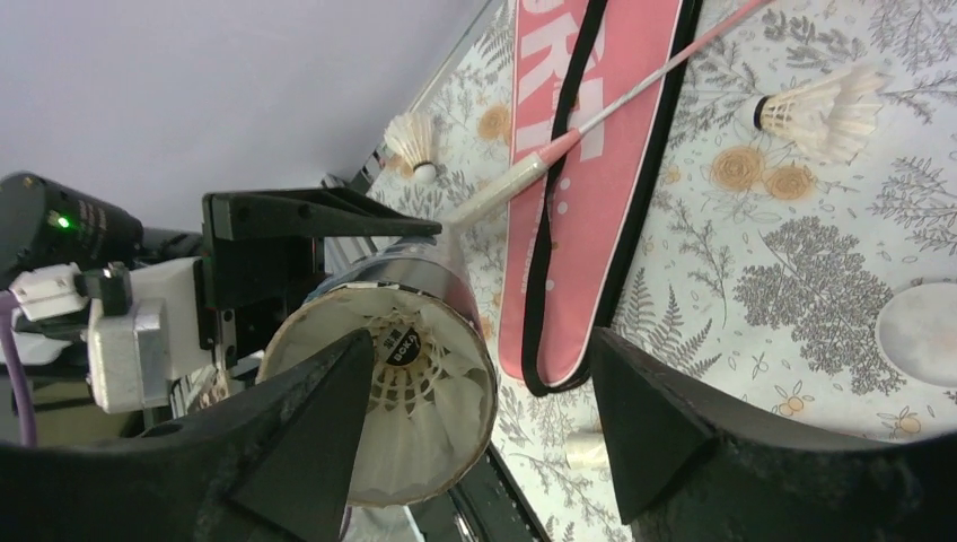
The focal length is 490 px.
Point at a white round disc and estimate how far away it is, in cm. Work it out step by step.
Pixel: (915, 330)
Edges: (915, 287), (915, 378)
Size in the image = 378 - 287 = 91 px
Physical size: about 5.8 cm
Depth = focal length * physical size / size in the image = 490 * 5.8 / 91 = 31.2 cm
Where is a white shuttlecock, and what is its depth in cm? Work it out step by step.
Pixel: (410, 141)
Edges: (407, 113), (411, 169)
Size in the image = sqrt((411 - 407)^2 + (169 - 113)^2) = 56 px
Physical size: about 6.8 cm
Depth = focal length * physical size / size in the image = 490 * 6.8 / 56 = 59.5 cm
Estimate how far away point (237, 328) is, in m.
0.274
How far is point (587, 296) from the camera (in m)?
0.437
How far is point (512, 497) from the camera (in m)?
0.462
